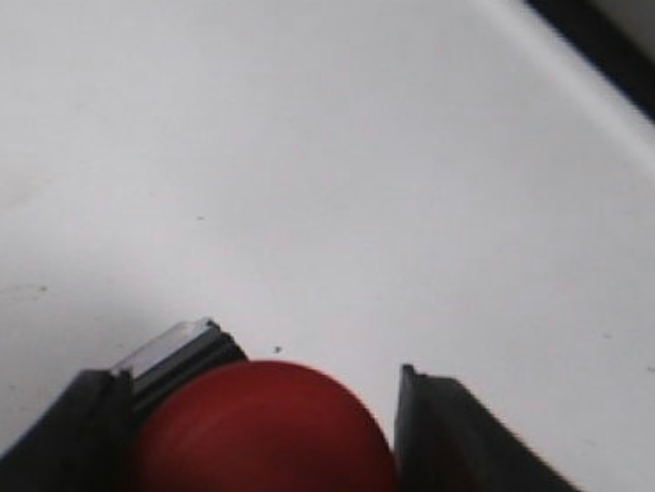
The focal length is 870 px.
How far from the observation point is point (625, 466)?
11.70 inches

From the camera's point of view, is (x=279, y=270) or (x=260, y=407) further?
(x=279, y=270)

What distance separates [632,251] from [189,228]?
0.153 m

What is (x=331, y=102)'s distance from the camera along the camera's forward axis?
0.277 metres

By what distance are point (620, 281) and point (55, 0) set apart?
0.204 metres

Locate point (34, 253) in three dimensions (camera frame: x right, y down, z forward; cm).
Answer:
(-8.3, 0.2, 24.3)

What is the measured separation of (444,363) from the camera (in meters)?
0.280

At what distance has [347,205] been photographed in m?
0.276

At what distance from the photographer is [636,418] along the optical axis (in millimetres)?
300

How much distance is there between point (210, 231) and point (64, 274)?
45mm

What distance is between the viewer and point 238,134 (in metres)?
0.266

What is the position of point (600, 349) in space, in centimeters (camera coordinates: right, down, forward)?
(9.0, 3.4, 29.9)

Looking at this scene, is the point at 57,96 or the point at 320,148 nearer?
the point at 57,96

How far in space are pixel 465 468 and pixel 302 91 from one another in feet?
0.637

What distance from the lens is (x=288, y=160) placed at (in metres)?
0.271

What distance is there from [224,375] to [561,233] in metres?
0.209

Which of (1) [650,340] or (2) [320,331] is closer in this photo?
(2) [320,331]

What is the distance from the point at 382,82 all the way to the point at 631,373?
0.128 m

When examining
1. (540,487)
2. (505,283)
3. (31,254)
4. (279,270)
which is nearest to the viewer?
(540,487)

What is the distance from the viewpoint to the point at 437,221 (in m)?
0.285

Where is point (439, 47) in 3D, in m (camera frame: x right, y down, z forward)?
(0.037, -0.066, 0.292)

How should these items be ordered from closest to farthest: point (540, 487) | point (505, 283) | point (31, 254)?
1. point (540, 487)
2. point (31, 254)
3. point (505, 283)

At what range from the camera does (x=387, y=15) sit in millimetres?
287
